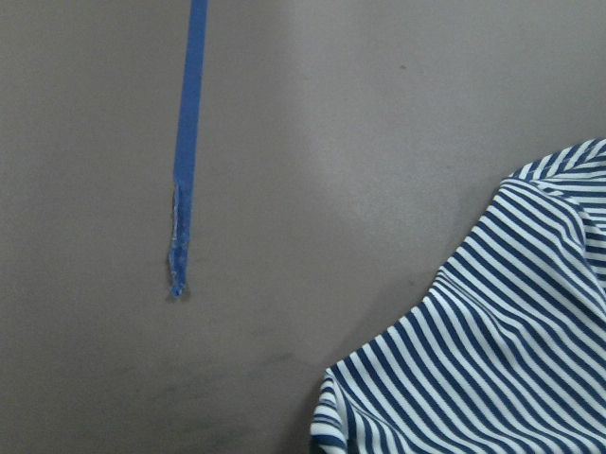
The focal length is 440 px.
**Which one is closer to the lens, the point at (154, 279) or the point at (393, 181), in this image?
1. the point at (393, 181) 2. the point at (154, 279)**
2. the point at (154, 279)

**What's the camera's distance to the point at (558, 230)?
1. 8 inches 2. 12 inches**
1. 8 inches

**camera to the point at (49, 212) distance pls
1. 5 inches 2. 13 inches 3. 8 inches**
3. 8 inches

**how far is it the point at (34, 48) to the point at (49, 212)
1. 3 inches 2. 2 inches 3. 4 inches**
3. 4 inches

